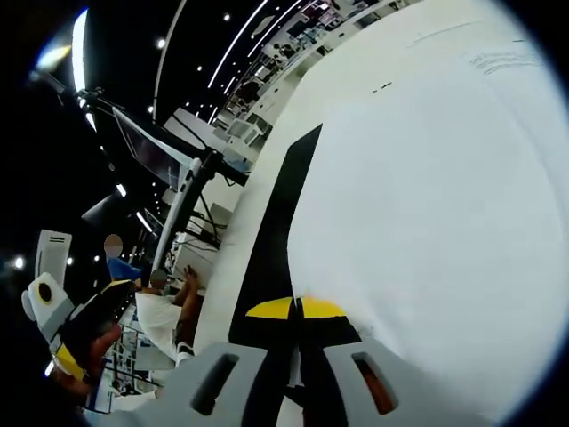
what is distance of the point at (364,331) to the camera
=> 8.2 centimetres from the camera.
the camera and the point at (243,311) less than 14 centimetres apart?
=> no
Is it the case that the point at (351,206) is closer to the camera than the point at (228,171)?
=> yes
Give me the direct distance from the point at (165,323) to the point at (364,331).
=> Best guess: 132.4 centimetres.
